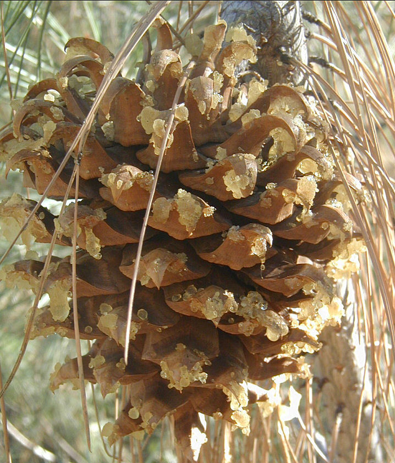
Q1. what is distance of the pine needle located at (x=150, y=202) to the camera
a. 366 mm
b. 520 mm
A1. a. 366 mm

